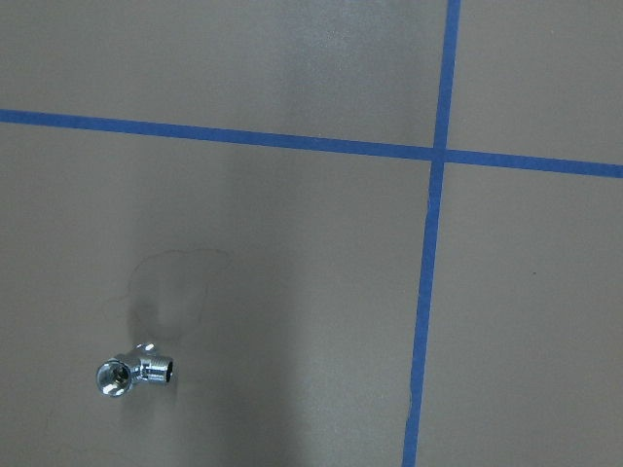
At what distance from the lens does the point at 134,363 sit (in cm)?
30.9

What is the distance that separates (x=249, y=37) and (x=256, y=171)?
0.347 feet

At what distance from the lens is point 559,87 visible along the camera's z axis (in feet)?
1.149

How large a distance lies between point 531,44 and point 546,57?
1.6cm

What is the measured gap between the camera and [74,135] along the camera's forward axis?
0.354 m

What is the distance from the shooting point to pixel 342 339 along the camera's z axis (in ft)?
1.151

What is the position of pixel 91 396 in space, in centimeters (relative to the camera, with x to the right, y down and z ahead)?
(-17.3, 13.0, 35.3)

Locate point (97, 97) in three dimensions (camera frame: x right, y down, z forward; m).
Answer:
(-0.169, -0.106, 0.354)

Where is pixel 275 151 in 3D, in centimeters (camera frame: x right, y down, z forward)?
(-2.8, -6.3, 35.2)

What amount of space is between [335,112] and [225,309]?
0.177 m

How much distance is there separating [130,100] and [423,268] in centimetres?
26.5

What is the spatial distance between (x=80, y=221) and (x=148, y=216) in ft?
0.177

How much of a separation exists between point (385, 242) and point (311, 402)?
0.138m

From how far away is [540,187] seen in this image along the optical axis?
35.0cm

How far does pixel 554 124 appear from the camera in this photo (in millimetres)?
350

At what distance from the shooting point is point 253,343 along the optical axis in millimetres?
352

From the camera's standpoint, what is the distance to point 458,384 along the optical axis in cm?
35.0

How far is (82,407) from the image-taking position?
13.87 inches
